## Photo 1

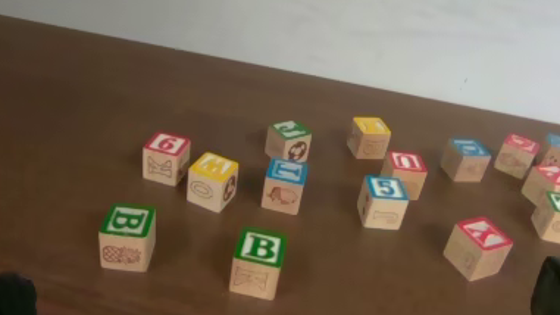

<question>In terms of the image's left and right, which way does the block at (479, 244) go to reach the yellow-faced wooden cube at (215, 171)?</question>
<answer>left</answer>
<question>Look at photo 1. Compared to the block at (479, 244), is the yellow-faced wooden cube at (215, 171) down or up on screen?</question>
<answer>up</answer>
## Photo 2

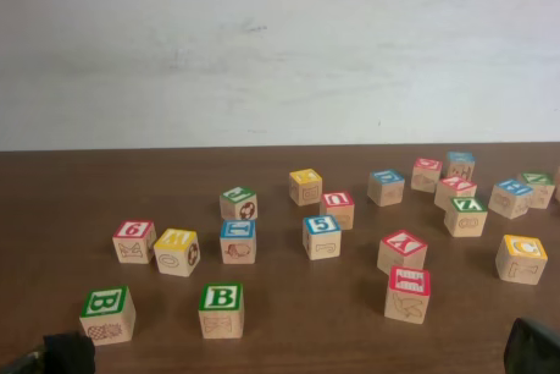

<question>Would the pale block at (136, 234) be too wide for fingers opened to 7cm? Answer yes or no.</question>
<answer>no</answer>
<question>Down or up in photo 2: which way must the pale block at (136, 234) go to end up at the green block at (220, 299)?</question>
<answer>down</answer>
